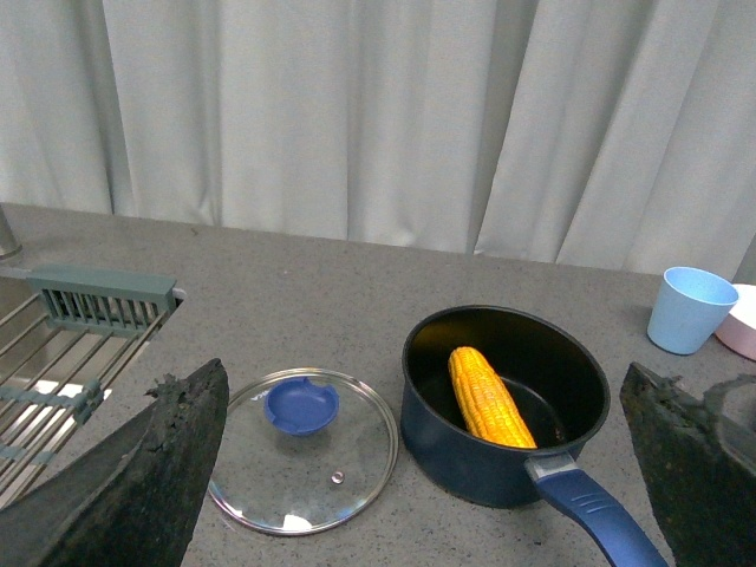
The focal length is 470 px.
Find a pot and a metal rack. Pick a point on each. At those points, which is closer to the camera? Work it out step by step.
Pot: pixel (473, 443), depth ~ 33.3 cm
Metal rack: pixel (58, 354), depth ~ 58.9 cm
Comparison: 33.3 < 58.9
Closer: pot
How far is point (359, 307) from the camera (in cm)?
59.4
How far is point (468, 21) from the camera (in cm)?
54.3
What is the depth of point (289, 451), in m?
0.407
